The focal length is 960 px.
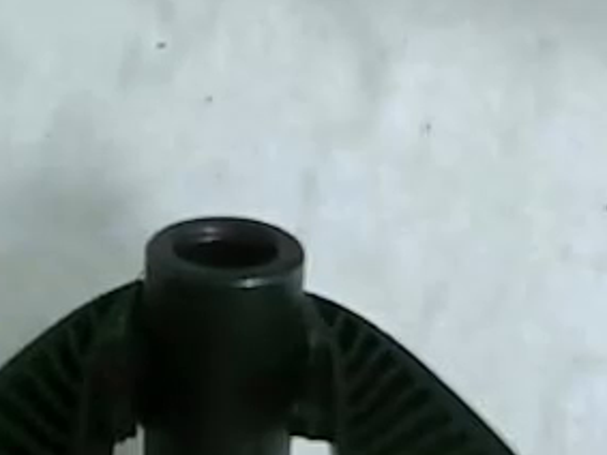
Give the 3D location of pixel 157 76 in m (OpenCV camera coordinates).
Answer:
(-0.022, -0.023, 0.145)

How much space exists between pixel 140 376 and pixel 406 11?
0.07 metres

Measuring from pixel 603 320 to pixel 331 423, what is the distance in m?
0.06

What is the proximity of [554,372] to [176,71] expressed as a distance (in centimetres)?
7.3

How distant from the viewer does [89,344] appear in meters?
0.12

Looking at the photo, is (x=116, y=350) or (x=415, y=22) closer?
(x=116, y=350)

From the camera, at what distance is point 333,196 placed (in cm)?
14.7

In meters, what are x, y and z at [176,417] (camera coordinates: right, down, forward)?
(-0.015, 0.023, 0.116)

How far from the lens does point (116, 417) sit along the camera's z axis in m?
0.11

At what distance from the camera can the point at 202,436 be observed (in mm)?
116

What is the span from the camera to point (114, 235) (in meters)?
0.14

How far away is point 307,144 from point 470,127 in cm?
2.6

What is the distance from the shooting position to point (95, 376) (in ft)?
0.35

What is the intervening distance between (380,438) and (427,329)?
48 millimetres

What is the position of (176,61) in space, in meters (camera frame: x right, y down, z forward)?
(-0.019, -0.025, 0.146)

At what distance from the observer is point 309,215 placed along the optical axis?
14.6 centimetres

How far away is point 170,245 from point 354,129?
0.143 ft

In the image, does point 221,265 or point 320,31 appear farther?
point 320,31

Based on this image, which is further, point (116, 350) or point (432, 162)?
point (432, 162)

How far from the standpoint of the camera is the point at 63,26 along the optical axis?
143mm

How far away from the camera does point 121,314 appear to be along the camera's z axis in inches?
4.71
